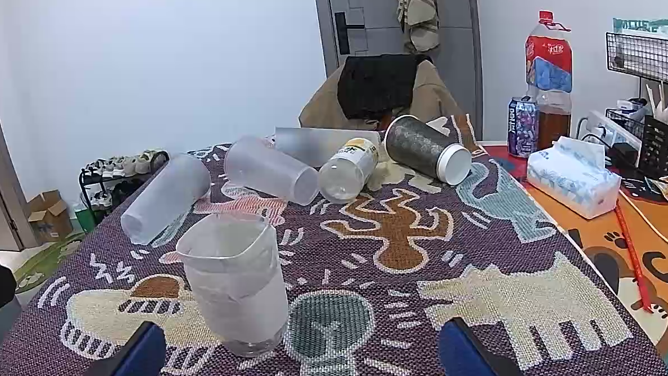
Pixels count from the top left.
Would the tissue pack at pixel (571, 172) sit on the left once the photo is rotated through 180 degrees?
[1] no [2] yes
[2]
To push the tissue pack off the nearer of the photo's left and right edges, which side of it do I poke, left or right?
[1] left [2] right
[1]
